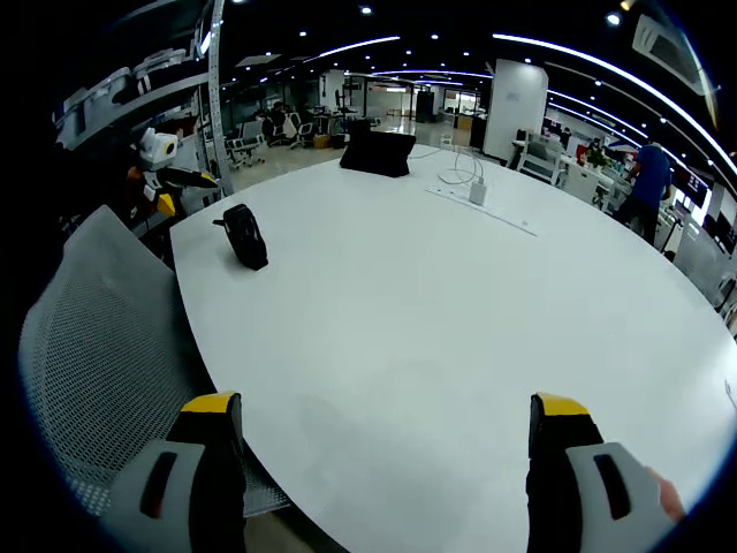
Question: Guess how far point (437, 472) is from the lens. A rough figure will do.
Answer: It's 16 cm away.

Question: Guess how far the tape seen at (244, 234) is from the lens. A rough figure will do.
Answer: It's 32 cm away.

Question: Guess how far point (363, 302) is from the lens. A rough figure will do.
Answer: It's 30 cm away.

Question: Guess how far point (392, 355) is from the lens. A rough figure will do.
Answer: It's 25 cm away.

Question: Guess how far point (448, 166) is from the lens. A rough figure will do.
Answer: It's 80 cm away.

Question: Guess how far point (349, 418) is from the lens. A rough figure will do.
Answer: It's 20 cm away.

